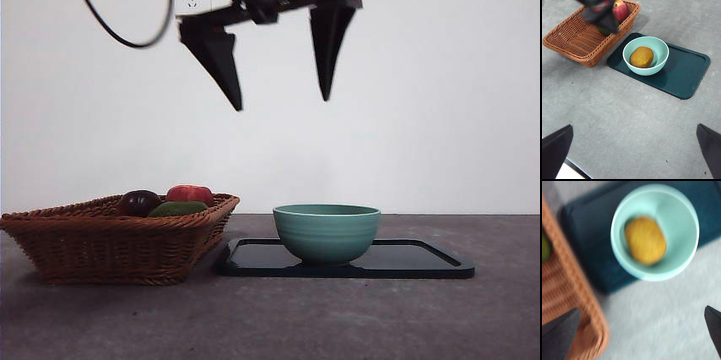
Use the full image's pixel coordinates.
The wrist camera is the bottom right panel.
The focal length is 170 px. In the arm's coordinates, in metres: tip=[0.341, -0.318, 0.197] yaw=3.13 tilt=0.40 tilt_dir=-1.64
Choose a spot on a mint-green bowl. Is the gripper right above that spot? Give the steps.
Mint-green bowl: pixel (681, 218)
Where the gripper would land: (641, 291)
Gap right in the image ≈ 0.061 m
Gap up in the image ≈ 0.113 m
Image right, in the arm's axes = (cos(yaw), sin(yaw)) = (cos(3.13), sin(3.13)) = (-1.000, 0.012)
Image up, in the arm's axes = (-sin(yaw), cos(yaw)) = (-0.012, -1.000)
Move = gap right × image right + gap up × image up = 0.061 × (-1.000, 0.012) + 0.113 × (-0.012, -1.000) = (-0.062, -0.112) m
New position = tip + move = (0.341, -0.318) + (-0.062, -0.112) = (0.279, -0.430) m
Length of the move = √((-0.062)² + (-0.112)²) = 0.128 m
Lined up (within 0.02 m)? 0.128 ≥ 0.02, so no
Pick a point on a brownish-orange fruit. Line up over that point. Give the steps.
Brownish-orange fruit: pixel (645, 240)
Where the gripper would land: (641, 291)
Gap right in the image ≈ 0.006 m
Gap up in the image ≈ 0.077 m
Image right, in the arm's axes = (cos(yaw), sin(yaw)) = (cos(3.13), sin(3.13)) = (-1.000, 0.012)
Image up, in the arm's axes = (-sin(yaw), cos(yaw)) = (-0.012, -1.000)
Move = gap right × image right + gap up × image up = 0.006 × (-1.000, 0.012) + 0.077 × (-0.012, -1.000) = (-0.007, -0.077) m
New position = tip + move = (0.341, -0.318) + (-0.007, -0.077) = (0.334, -0.395) m
Length of the move = √((-0.007)² + (-0.077)²) = 0.077 m
Lined up already (within 0.02 m)? 0.077 ≥ 0.02, so no
